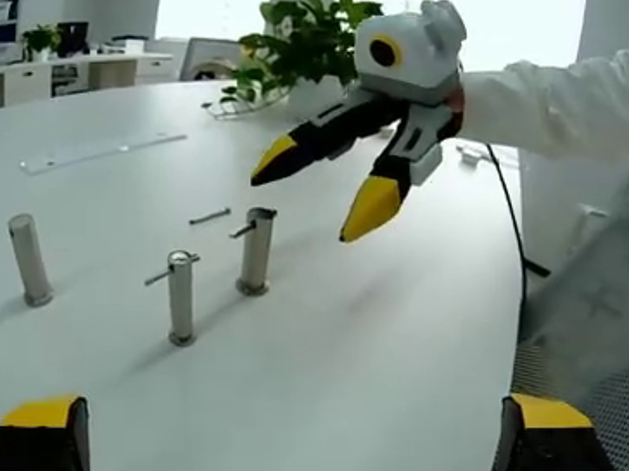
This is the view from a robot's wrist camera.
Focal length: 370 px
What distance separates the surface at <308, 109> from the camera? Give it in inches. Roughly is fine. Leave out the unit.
35
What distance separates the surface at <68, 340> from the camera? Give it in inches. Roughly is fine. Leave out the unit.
7
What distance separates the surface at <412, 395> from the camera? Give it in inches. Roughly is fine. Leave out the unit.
9
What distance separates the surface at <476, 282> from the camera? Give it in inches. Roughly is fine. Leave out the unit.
14
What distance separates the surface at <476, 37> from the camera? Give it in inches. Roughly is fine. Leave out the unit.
79
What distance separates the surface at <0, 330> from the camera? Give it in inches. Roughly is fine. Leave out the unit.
7
